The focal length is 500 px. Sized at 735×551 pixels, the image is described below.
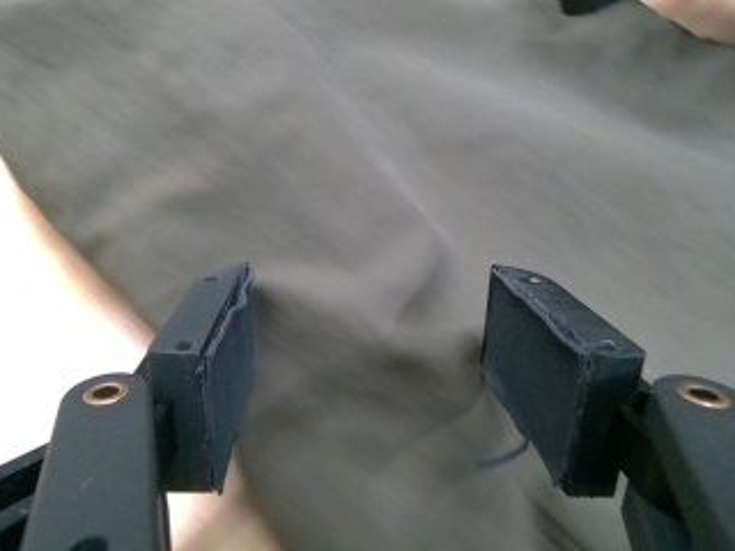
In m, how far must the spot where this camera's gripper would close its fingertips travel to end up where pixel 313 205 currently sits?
0.036

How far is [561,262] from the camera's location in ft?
0.496

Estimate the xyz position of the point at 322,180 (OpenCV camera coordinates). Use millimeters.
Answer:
(-13, -27, 139)

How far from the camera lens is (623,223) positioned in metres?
0.163

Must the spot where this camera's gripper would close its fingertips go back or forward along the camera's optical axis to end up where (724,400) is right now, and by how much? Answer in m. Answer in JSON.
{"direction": "back", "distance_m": 0.043}

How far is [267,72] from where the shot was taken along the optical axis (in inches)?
6.21

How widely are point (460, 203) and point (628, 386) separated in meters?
0.094

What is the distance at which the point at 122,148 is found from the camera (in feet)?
0.411

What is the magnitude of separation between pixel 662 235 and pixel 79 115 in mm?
178

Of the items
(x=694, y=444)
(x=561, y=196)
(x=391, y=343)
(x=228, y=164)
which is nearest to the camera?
(x=694, y=444)

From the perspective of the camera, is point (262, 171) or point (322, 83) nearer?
point (262, 171)

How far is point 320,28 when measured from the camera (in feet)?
0.573

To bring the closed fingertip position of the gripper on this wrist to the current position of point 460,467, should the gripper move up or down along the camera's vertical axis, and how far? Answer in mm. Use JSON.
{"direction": "down", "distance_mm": 31}

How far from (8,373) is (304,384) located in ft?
0.240

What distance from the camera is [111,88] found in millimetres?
136

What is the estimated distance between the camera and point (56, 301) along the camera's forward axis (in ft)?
0.382

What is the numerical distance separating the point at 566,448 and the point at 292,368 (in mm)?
53

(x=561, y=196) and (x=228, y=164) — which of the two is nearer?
(x=228, y=164)

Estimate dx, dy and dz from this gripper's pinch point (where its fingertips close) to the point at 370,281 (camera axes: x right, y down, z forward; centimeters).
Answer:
(0.0, -0.5, 0.6)

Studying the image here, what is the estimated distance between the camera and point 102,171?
0.119m

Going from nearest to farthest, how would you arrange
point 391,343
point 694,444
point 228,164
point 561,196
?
point 694,444 → point 391,343 → point 228,164 → point 561,196

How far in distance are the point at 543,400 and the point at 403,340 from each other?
0.033 metres

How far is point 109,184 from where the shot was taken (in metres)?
0.117

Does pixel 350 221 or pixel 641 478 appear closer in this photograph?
pixel 641 478

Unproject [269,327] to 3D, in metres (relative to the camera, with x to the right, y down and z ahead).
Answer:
(-0.021, 0.011, 0.108)

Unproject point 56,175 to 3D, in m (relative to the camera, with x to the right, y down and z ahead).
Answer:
(-0.076, -0.025, 0.115)
